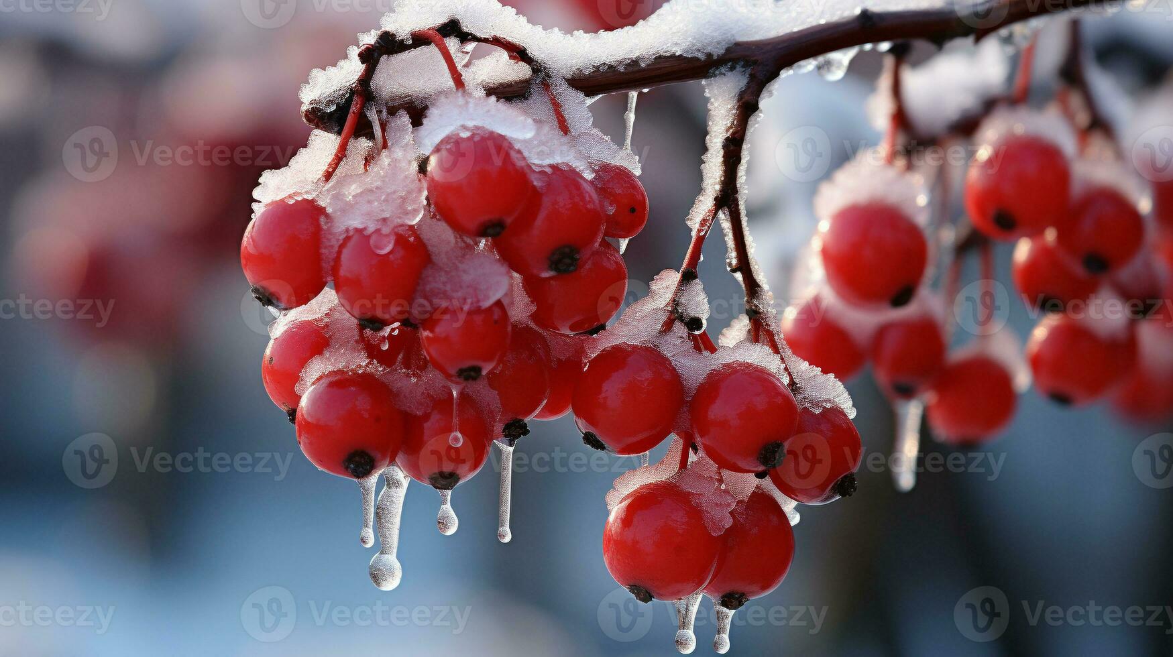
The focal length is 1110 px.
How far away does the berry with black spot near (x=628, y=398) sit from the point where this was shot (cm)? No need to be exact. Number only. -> 9
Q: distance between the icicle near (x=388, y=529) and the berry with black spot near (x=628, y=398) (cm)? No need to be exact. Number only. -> 3
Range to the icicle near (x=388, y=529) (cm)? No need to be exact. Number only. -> 11
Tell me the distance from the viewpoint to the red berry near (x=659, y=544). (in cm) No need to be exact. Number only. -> 9
